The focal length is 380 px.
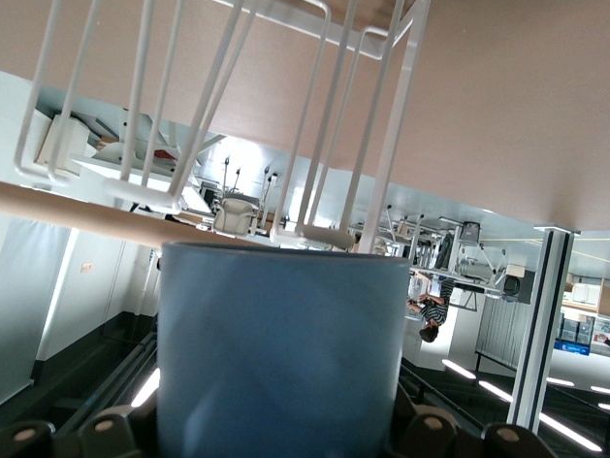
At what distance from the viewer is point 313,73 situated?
12.38 inches

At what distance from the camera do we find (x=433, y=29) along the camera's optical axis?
9.41 inches

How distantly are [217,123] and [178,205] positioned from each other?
38.6cm

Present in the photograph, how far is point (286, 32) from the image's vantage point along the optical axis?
0.910 feet

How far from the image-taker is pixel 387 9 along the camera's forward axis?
0.228 meters

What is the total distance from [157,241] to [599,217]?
666mm

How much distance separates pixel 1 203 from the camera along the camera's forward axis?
6.24 inches

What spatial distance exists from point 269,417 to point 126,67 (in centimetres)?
43.1

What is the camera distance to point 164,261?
10.3 cm

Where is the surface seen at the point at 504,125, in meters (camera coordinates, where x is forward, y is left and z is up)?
(0.347, -0.187, 0.096)

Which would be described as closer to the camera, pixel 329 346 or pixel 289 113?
pixel 329 346

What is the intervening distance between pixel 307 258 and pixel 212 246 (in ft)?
0.079

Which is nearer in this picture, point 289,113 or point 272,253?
point 272,253

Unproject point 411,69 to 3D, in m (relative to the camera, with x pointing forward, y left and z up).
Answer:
(0.184, -0.052, 0.078)

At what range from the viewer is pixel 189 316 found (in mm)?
95

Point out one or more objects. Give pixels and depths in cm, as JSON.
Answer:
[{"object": "cup", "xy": [280, 353], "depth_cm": 9.2}]

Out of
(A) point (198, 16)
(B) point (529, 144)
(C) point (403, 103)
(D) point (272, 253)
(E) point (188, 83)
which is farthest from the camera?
(E) point (188, 83)

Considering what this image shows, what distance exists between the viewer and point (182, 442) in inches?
3.82
